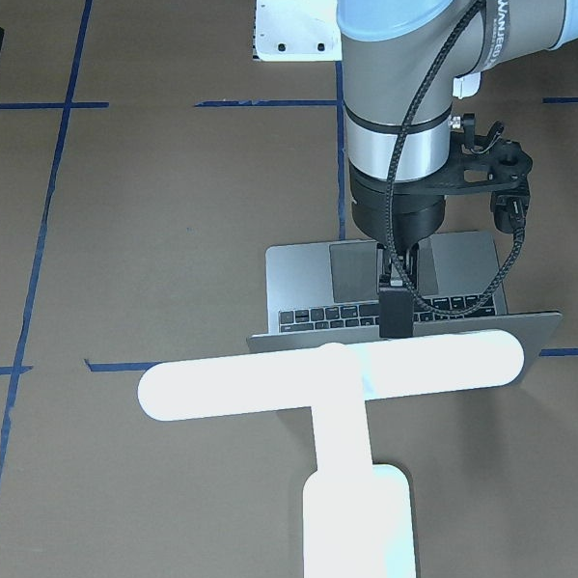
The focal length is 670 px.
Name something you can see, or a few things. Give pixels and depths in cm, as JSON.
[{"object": "grey laptop", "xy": [324, 293], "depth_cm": 86.1}, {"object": "black braided cable", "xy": [388, 194], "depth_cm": 48.3}, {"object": "white desk lamp", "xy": [361, 517], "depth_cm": 43.5}]
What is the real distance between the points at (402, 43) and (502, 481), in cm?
55.5
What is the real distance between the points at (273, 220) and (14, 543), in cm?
48.5
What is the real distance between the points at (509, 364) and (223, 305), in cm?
47.6
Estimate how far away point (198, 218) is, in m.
0.911
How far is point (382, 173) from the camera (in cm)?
46.5
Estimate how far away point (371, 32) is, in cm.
39.5
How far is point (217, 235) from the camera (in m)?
0.897
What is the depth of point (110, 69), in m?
1.005
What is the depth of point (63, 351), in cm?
82.2
